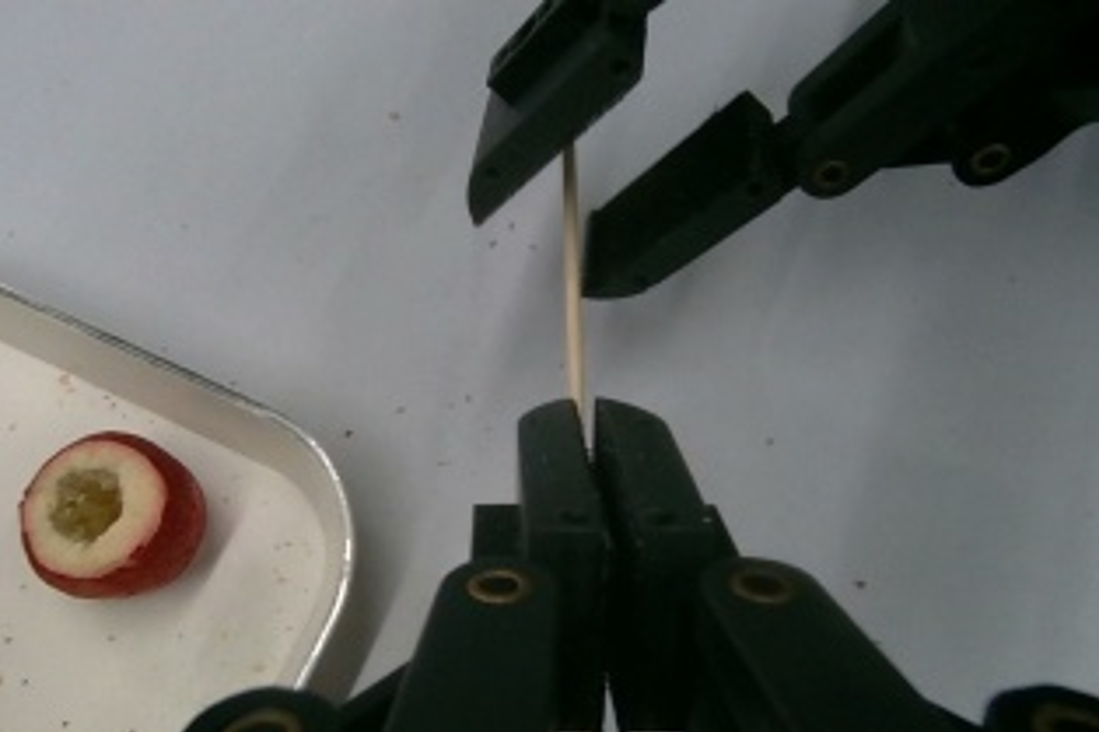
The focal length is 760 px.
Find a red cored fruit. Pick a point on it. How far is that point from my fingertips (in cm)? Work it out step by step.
Where the fingertips would meet: at (577, 464), depth ≈ 11.2 cm
Red cored fruit: at (113, 513), depth ≈ 13.8 cm
Ahead = object depth - fingertip depth = 13.8 - 11.2 = 2.6 cm
Right of the fingertips ≈ -8.2 cm
Down from the fingertips ≈ 1.1 cm
Total distance = sqrt(ahead^2 + right^2 + down^2) = sqrt(2.6^2 + (-8.2)^2 + 1.1^2) = 8.7 cm
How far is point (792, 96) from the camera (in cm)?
12.5
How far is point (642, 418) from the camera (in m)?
0.09
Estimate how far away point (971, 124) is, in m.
0.11
